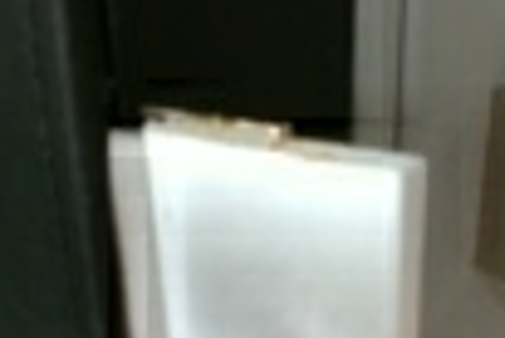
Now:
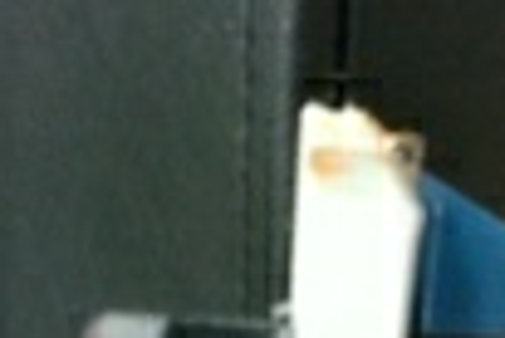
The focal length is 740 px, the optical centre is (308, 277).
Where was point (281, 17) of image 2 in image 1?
[56, 39]
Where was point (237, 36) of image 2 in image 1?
[27, 55]
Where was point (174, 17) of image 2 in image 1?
out of view
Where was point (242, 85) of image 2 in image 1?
[37, 93]
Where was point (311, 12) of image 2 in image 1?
[78, 34]
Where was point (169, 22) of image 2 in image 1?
out of view
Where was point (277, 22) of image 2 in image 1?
[53, 43]
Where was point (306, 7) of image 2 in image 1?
[73, 31]
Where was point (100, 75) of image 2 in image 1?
out of view
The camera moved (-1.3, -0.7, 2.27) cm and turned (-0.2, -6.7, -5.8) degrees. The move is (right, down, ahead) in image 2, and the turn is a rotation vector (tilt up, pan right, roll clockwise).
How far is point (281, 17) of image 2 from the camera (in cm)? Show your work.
Same point in image 1: (56, 39)
Lens distortion: small
Corrected for the turn = (56, 39) rotated by (0.2, 6.7, 5.8) degrees = (173, 24)
Parallax in x = 173 - 281 = -108 px
Pixels from centre = 173 - 308 = -135 px
Depth = (focal length * move right - pixels from centre * move ahead) / parallax = (740 * (-1.3) - (-135) * 2.27) / (-108) = (-962 - (-306.45)) / (-108) = -655.55 / (-108) = 6.1 cm
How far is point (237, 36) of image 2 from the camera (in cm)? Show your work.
Same point in image 1: (27, 55)
Lens distortion: too large to triangulate
Estimated depth ≈ 6.7 cm
